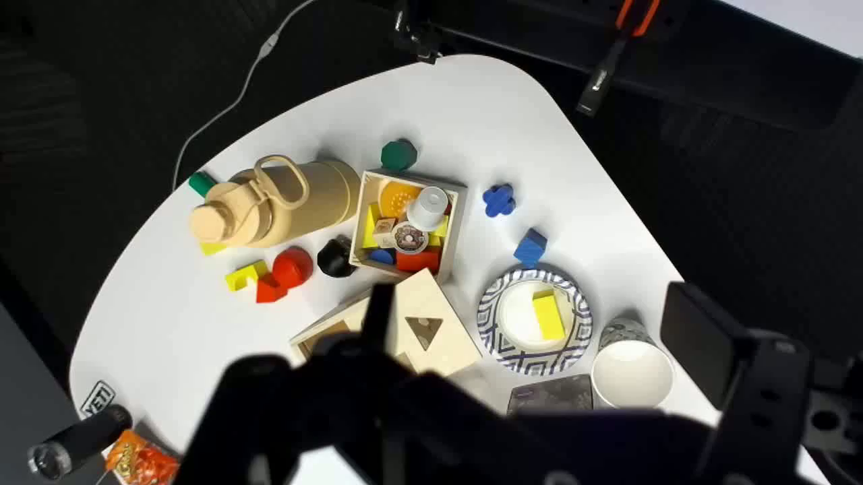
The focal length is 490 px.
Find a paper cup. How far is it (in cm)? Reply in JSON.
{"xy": [632, 373], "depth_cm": 61.4}
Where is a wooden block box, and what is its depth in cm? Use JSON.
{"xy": [448, 347], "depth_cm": 58.6}
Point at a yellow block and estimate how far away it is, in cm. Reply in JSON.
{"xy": [549, 315], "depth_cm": 66.3}
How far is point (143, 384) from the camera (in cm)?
91.8
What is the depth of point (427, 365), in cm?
59.8
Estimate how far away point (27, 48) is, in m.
1.806
